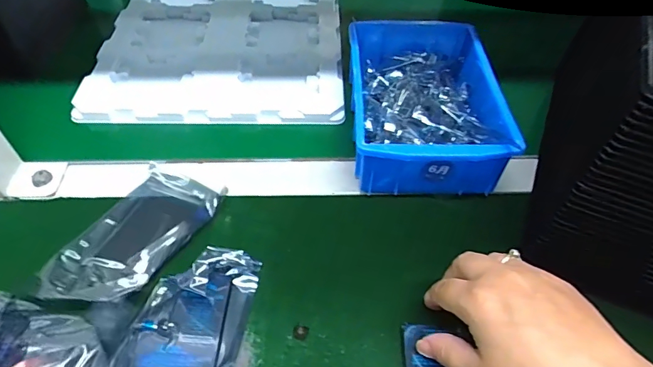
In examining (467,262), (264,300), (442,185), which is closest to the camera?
(467,262)

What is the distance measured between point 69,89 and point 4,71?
0.10m

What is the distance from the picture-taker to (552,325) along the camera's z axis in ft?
0.74

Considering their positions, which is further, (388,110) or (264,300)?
(388,110)

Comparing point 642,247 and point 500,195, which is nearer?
point 500,195

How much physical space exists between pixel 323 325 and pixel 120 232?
0.594 ft

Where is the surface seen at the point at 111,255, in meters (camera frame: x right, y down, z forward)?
(-0.168, 0.057, 0.347)

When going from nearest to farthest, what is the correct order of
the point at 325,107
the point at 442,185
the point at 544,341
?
the point at 544,341 → the point at 442,185 → the point at 325,107

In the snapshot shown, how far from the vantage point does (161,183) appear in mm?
397

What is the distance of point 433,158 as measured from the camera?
349 mm

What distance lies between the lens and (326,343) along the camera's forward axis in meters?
0.31

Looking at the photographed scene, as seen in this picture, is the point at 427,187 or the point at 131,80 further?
the point at 131,80

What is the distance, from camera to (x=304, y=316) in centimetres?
32.4

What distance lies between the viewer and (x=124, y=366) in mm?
286

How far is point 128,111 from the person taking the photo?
0.46 metres

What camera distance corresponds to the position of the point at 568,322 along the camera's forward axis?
8.92 inches

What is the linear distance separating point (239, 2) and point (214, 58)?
13.0 centimetres

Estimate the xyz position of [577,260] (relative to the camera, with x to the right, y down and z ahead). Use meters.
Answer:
(0.318, 0.098, 0.562)

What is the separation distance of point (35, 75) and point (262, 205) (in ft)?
1.17

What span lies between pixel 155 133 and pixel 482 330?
1.259 feet

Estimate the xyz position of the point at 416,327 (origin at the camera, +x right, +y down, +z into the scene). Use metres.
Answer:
(0.063, 0.102, 0.312)

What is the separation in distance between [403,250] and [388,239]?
1.6cm

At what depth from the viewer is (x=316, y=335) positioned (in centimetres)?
31.3
